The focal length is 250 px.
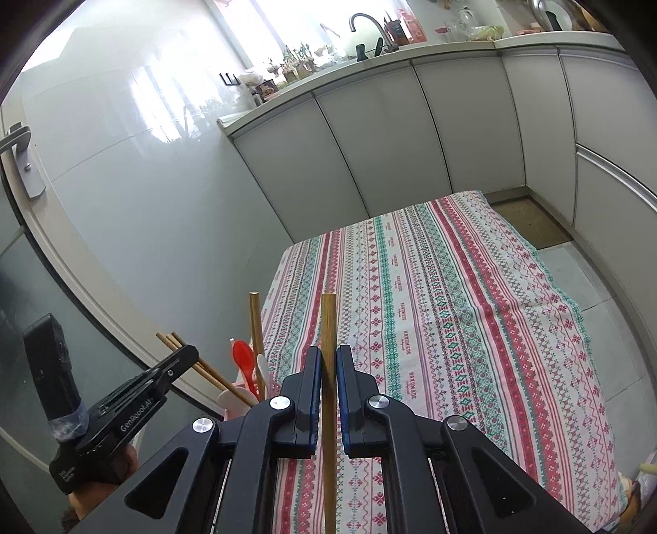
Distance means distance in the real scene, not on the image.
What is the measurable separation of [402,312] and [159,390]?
378 millimetres

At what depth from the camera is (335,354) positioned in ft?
0.384

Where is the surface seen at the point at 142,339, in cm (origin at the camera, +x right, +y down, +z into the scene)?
(-32.8, 8.8, 34.7)

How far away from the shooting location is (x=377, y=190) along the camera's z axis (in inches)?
40.63

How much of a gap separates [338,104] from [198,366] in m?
0.982

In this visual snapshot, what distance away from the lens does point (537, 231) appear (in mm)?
775

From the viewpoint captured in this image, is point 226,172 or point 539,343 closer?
point 539,343

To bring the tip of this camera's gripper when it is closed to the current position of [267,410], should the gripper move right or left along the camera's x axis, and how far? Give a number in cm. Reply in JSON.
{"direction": "left", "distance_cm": 2.1}

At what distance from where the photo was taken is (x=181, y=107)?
2.078 feet

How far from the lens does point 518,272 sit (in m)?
0.361

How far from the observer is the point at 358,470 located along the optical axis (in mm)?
263

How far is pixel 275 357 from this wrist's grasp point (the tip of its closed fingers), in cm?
36.2

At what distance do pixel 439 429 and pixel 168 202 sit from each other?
0.779 m

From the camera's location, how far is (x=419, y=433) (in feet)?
0.202

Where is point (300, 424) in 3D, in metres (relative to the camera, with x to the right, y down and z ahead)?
(-0.010, 0.044, 0.074)

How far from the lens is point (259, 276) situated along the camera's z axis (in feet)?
3.108

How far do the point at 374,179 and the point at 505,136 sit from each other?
64.8cm

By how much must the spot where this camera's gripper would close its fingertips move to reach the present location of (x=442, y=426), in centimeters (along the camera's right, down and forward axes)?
(3.4, 0.7, -6.4)

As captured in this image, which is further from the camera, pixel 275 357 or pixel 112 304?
pixel 275 357

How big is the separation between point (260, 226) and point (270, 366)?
2.382 feet

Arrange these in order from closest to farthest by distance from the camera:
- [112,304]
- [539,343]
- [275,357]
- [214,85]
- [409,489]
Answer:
[409,489] → [539,343] → [112,304] → [275,357] → [214,85]

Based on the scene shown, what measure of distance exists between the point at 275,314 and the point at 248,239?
480 millimetres

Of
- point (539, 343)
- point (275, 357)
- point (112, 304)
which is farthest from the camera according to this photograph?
point (275, 357)

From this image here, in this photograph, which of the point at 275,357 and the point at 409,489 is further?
the point at 275,357

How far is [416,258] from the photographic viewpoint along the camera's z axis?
1.659 ft

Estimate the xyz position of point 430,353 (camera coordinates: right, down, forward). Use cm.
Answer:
(14.6, 9.5, 34.2)

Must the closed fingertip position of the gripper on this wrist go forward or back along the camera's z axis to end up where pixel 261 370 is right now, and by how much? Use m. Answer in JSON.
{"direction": "forward", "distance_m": 0.138}
